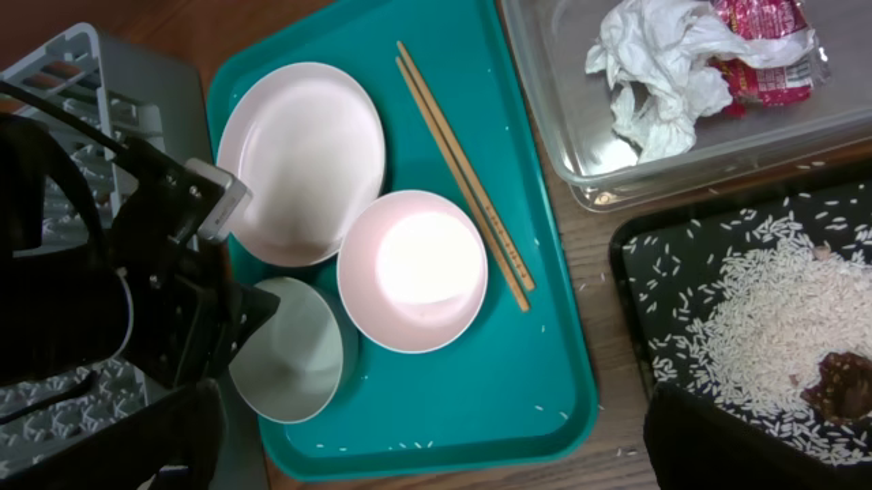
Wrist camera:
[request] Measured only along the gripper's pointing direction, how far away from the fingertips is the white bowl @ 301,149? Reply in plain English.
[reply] The remaining forward travel before the fingers are even with the white bowl @ 301,149 is 34.6 cm.
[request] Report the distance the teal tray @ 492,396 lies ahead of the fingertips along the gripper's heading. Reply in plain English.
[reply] Along the tool axis, the teal tray sits beyond the tool tip by 19.5 cm.
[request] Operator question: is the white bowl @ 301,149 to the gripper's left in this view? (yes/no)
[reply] Yes.
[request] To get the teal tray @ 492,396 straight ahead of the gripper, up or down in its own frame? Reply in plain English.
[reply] To aim directly at the teal tray @ 492,396, the end effector must shift, in its own frame, down.
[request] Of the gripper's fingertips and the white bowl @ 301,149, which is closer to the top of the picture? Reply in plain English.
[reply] The white bowl @ 301,149 is nearer the top of the picture than the gripper's fingertips.
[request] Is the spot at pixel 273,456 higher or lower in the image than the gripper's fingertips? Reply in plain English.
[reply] The spot at pixel 273,456 is lower in the image.
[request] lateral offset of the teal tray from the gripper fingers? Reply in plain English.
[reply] The left/right gap between the gripper fingers and the teal tray measures 4.6 cm to the right.
